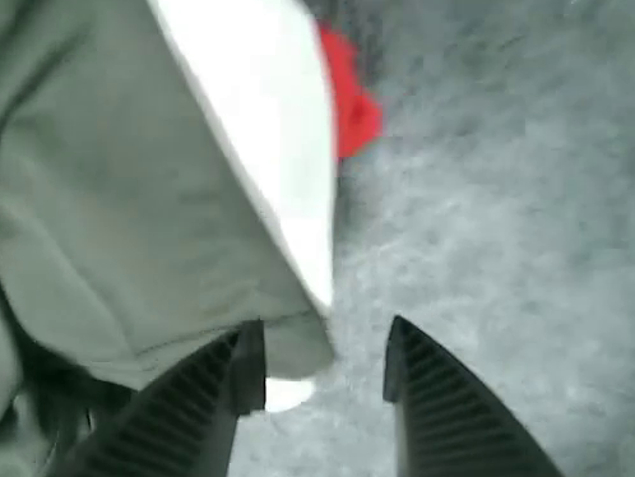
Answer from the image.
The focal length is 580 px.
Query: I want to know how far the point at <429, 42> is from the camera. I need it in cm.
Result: 15.4
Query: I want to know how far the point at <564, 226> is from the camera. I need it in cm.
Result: 18.8
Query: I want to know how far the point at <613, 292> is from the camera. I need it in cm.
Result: 20.5
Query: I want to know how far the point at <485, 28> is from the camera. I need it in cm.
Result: 15.4
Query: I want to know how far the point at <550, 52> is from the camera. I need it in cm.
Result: 15.9
